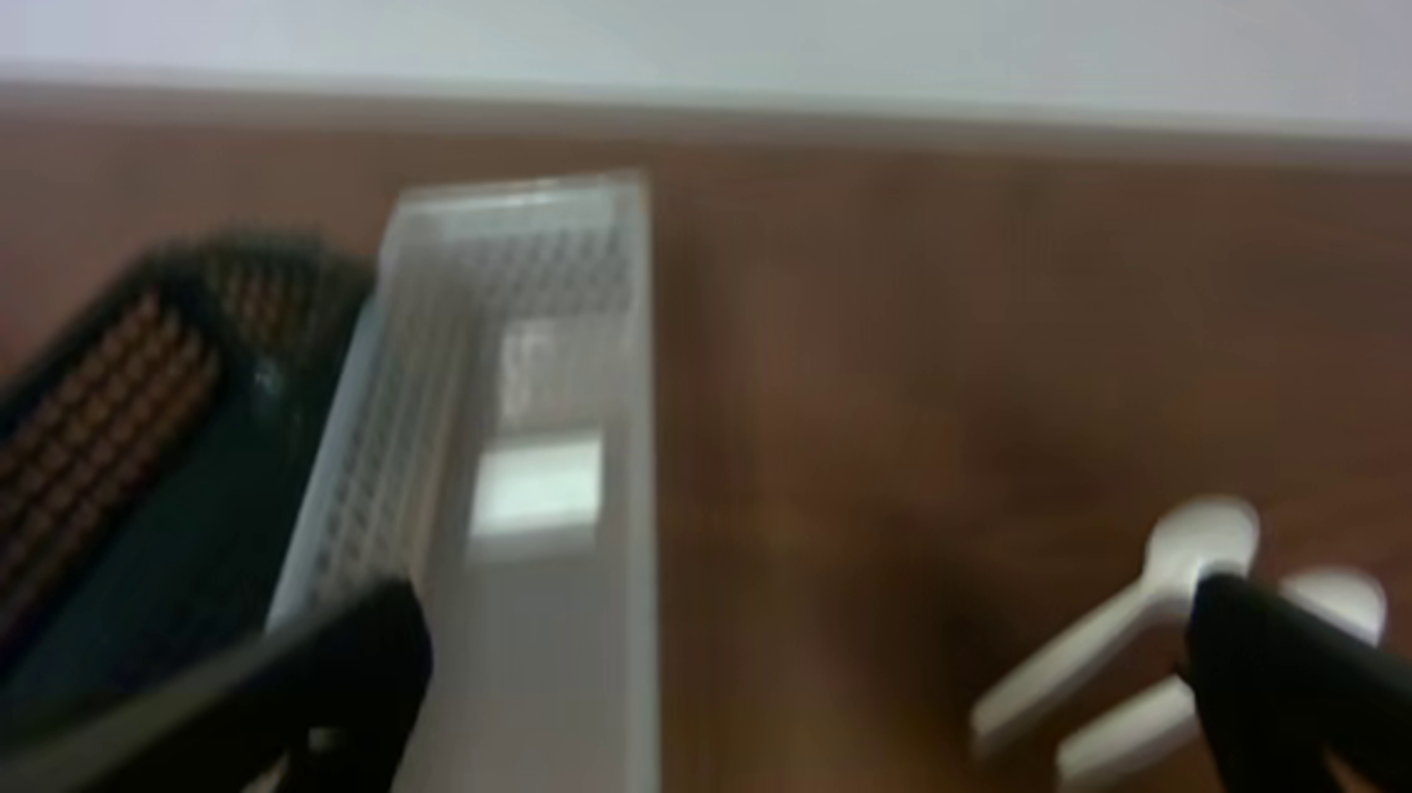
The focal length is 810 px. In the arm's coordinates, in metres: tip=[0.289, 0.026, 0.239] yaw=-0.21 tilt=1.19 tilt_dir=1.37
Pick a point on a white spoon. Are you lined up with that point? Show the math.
White spoon: pixel (1206, 534)
Spot straight below the gripper: below the image
Gap right in the image ≈ 0.181 m
Gap up in the image ≈ 0.149 m
Image right, in the arm's axes = (cos(yaw), sin(yaw)) = (cos(-0.21), sin(-0.21)) = (0.978, -0.208)
Image up, in the arm's axes = (-sin(yaw), cos(yaw)) = (0.208, 0.978)
Move = gap right · image right + gap up · image up = 0.181 · (0.978, -0.208) + 0.149 · (0.208, 0.978) = (0.208, 0.108) m
Goal = tip + move = (0.289, 0.026) + (0.208, 0.108) = (0.497, 0.134) m
Length of the move = √(0.208² + 0.108²) = 0.234 m
Lined up (within 0.02 m)? 0.234 ≥ 0.02, so no
